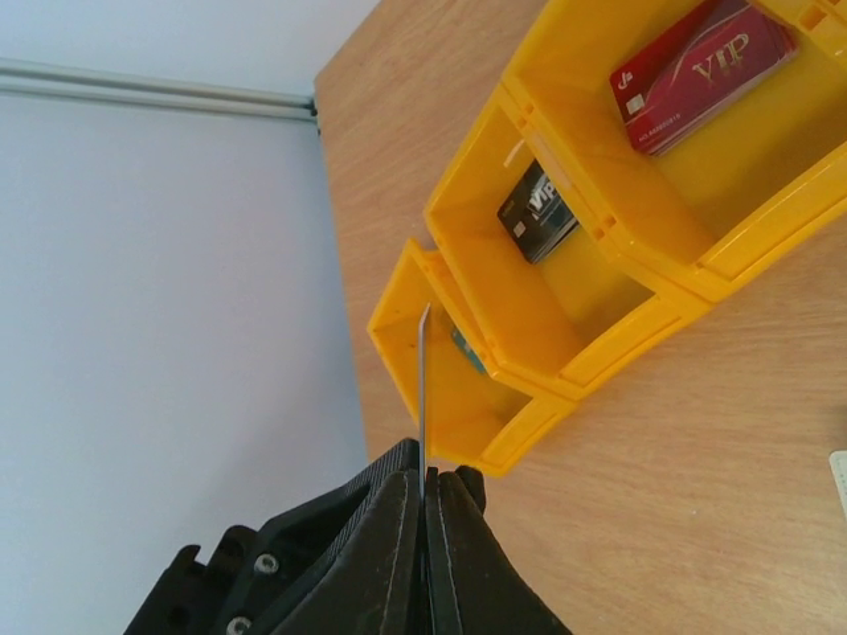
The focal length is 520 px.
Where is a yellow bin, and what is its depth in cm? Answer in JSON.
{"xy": [483, 422], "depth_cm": 46.7}
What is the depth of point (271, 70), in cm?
67.6
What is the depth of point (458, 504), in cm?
7.6
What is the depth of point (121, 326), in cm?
62.2
